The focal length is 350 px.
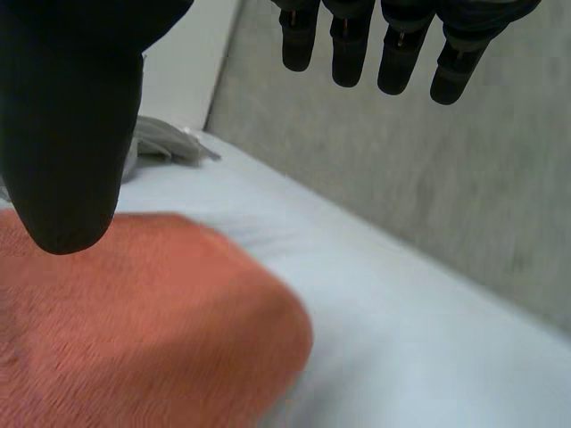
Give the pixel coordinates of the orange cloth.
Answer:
(135, 339)

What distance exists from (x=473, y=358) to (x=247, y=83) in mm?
751

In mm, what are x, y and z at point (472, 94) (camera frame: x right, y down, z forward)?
(317, -194, 581)

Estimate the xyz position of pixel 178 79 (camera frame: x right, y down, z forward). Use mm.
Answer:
(-249, -315, 841)

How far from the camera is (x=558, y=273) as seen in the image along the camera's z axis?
0.528 metres

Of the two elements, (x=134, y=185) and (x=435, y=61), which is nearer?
(x=134, y=185)

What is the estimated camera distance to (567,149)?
0.512 m

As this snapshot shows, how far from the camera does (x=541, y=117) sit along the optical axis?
1.733 ft

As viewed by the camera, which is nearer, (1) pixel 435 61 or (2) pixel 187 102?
(1) pixel 435 61

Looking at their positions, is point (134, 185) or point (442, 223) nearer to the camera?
point (134, 185)

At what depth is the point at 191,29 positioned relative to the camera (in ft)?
2.635

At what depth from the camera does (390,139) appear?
67.0 cm

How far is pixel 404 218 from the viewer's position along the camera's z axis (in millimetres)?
664

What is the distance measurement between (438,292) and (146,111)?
718 millimetres

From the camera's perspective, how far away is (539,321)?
546 millimetres

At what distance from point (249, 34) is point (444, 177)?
57.8cm

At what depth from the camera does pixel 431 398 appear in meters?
0.291

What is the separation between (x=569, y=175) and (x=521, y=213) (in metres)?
0.082
